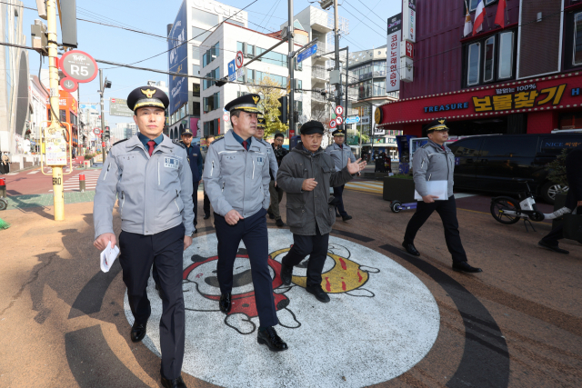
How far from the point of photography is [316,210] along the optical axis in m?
3.28

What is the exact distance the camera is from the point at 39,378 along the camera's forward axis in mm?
2242

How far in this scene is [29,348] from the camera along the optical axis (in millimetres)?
2590

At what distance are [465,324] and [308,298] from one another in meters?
1.51

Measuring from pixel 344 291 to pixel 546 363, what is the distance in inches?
71.4

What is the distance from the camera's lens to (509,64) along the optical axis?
1412 centimetres

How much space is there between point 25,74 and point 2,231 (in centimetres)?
5064

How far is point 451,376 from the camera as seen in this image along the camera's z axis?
2.30 meters

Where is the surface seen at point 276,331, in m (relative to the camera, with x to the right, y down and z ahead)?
(-0.13, 1.22, 2.84)

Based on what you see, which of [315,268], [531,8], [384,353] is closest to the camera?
[384,353]

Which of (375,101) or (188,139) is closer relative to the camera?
(188,139)

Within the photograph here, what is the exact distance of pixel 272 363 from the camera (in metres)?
2.42

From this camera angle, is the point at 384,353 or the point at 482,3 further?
the point at 482,3

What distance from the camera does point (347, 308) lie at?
10.7 ft

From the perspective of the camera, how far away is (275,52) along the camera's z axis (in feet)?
116

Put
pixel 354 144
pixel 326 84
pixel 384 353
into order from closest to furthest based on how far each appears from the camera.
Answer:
pixel 384 353 < pixel 326 84 < pixel 354 144

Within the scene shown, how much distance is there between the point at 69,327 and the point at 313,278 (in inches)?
92.3

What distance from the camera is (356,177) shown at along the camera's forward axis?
66.7ft

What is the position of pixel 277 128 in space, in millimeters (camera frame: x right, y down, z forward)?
(-1271, -6313, 30781)

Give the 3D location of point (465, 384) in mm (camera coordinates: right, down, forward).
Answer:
(1213, 1330, 2223)

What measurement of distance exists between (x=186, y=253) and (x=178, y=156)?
281cm

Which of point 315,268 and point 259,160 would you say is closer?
point 259,160

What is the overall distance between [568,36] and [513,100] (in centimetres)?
273
